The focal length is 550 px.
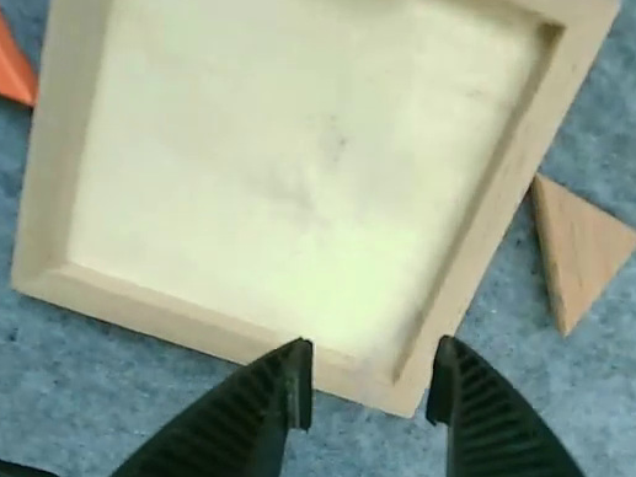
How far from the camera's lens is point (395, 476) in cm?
18.2

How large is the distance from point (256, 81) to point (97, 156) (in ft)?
0.15

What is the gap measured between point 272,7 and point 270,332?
0.09 metres

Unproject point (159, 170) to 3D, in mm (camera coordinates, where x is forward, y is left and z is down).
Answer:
(149, 41, -18)

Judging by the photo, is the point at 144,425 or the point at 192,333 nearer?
the point at 192,333

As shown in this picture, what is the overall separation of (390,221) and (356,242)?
1.1 cm

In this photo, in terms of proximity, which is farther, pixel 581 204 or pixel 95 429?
pixel 95 429

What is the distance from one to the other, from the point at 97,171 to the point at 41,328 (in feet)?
0.18

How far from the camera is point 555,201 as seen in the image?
0.14 m

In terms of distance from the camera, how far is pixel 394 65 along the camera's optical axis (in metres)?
0.14

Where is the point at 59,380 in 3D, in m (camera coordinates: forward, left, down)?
(0.179, 0.081, 0.045)

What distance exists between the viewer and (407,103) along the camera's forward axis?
13.8 centimetres

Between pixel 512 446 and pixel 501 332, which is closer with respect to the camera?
pixel 512 446

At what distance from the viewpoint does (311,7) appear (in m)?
0.13

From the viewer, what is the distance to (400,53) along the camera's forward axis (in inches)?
5.23

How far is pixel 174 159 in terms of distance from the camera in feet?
0.48

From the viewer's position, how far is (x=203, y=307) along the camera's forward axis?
161 millimetres

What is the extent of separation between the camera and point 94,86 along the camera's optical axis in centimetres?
14.0

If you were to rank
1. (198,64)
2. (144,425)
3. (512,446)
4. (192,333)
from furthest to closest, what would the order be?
(144,425) > (192,333) > (198,64) > (512,446)

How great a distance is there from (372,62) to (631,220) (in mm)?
82

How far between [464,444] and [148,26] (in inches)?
4.55

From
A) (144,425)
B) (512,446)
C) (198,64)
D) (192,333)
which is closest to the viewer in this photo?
(512,446)

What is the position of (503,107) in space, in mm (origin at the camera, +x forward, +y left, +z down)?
(135, -46, -32)
